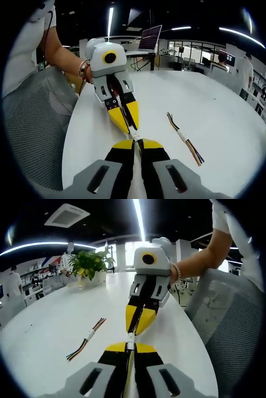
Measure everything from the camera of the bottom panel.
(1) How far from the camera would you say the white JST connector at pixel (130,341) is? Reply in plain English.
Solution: Looks like 4.9in.
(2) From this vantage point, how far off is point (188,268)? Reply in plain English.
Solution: 8.5in.
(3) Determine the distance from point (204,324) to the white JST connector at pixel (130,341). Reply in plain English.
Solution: approx 8.1in
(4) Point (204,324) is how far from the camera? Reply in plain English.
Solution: Approximately 6.8in.
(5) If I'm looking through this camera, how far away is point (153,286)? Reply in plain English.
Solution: Roughly 7.0in.
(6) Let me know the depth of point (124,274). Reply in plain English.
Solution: Somewhere near 49.8in.
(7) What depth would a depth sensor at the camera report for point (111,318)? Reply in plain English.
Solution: The depth is 9.8in.
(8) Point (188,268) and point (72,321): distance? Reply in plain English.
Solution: About 15.9in apart.
